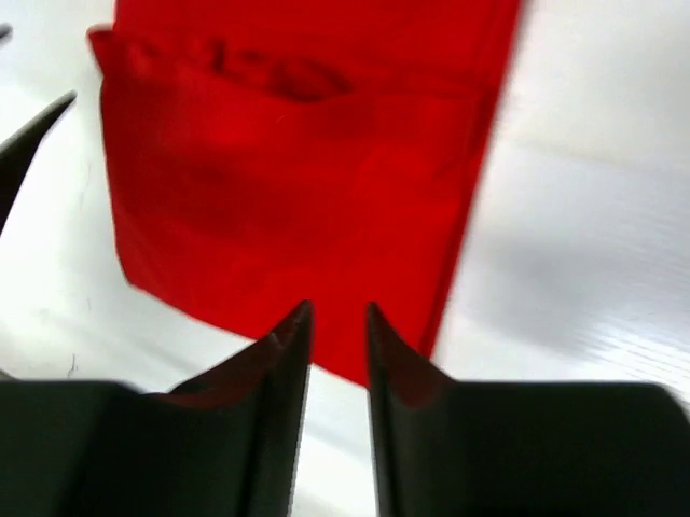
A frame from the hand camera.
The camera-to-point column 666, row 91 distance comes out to 18.0 cm.
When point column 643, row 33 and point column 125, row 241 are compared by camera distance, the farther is point column 125, row 241.
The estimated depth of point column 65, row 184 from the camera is 35.3 cm.
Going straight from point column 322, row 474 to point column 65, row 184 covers 32.5 cm.
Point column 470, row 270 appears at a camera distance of 24.1 cm.
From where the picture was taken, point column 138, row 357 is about 39.4 cm away.
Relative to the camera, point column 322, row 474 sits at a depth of 34.6 cm.
